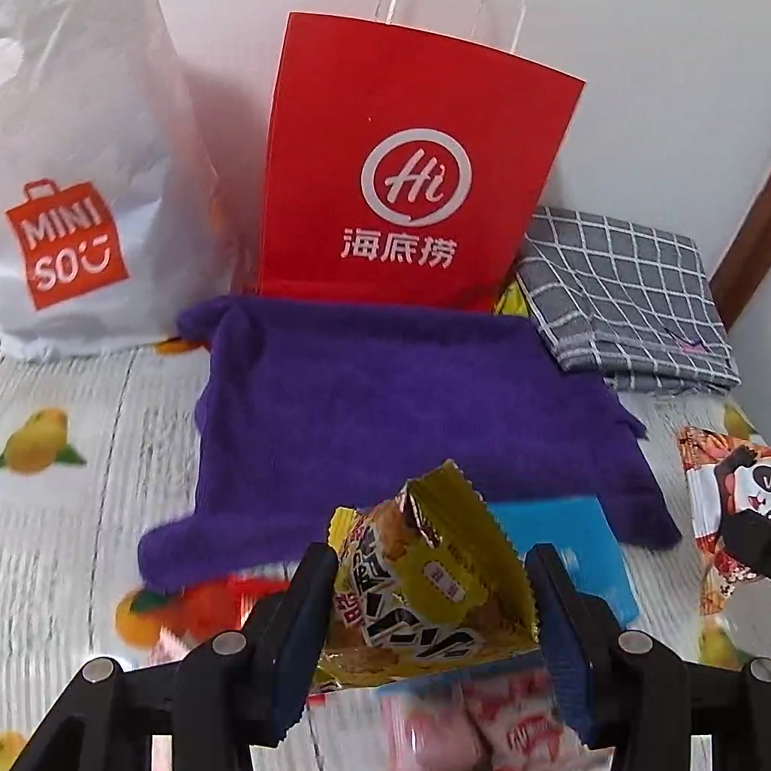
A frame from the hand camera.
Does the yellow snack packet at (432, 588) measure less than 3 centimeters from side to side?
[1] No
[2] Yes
1
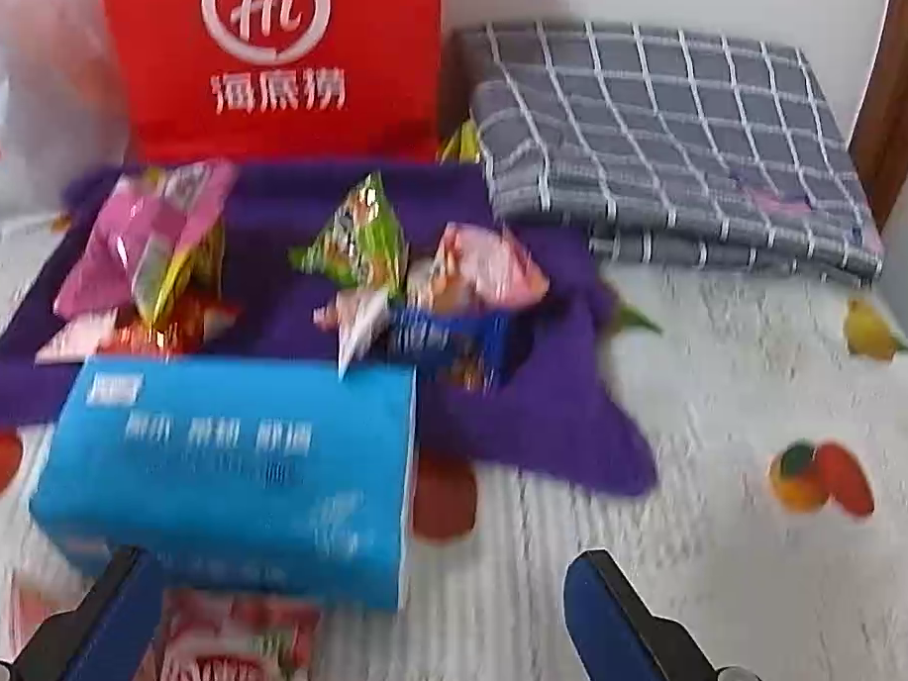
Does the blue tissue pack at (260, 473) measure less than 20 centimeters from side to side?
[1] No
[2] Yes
2
